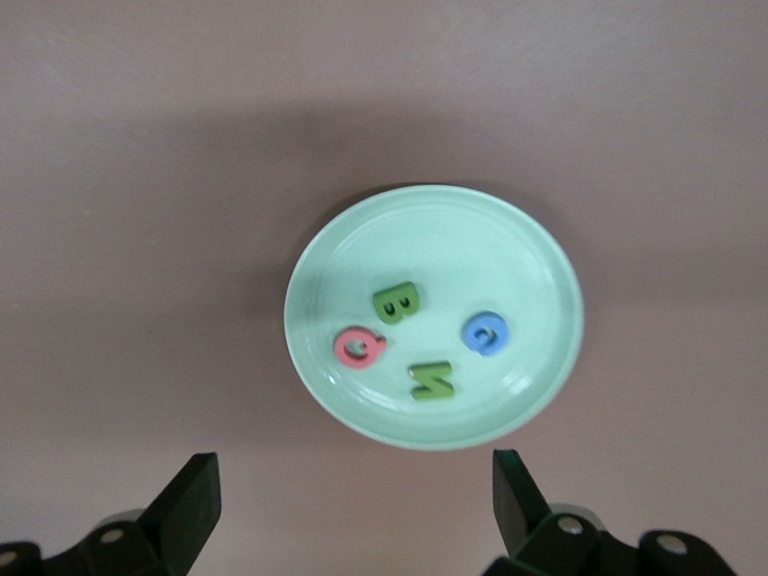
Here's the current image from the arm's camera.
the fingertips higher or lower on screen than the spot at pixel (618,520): higher
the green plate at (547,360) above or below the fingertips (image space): above
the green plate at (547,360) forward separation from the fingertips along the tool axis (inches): 6.3
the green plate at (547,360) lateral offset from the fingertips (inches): right 4.9
